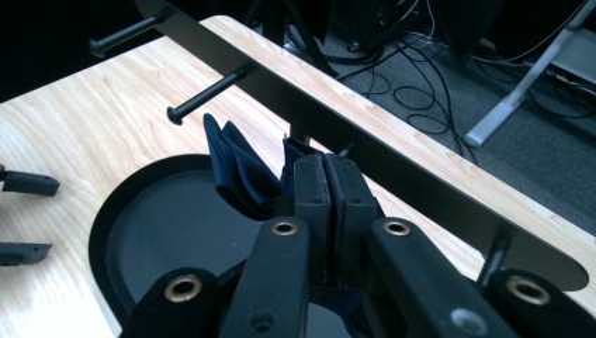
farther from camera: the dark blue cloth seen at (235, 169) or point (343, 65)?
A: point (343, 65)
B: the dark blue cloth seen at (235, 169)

A

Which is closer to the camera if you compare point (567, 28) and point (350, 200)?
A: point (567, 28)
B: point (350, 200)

B

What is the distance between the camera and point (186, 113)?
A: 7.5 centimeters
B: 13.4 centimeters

B

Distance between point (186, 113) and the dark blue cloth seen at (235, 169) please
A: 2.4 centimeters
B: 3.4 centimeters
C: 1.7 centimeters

B

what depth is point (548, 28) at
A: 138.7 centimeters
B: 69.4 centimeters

A

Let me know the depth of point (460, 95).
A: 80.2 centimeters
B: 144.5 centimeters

B

